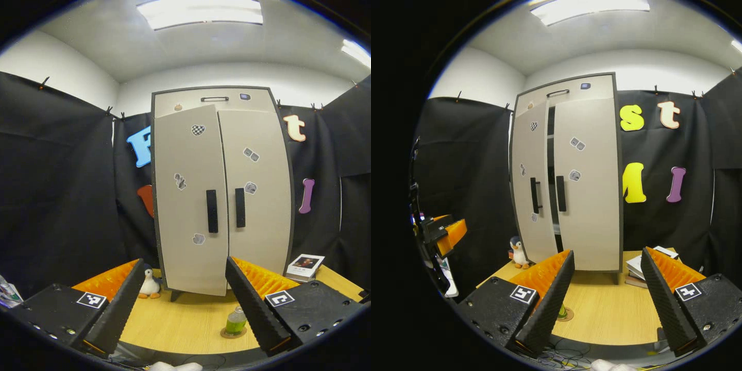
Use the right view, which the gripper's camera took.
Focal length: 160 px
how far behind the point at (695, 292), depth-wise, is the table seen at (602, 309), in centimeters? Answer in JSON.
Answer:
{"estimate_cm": 39.0}
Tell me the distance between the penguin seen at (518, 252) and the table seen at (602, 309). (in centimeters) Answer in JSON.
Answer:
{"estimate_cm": 60.6}
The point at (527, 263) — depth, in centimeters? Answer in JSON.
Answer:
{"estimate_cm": 86.1}
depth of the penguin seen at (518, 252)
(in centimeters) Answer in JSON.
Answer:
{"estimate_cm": 86.0}
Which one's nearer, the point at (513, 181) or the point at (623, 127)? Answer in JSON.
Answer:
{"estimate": "point at (513, 181)"}
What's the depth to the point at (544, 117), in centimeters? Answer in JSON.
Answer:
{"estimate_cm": 60.6}
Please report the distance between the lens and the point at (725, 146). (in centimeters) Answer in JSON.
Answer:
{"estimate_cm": 53.8}
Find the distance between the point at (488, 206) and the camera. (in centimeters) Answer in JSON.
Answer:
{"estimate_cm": 104.8}
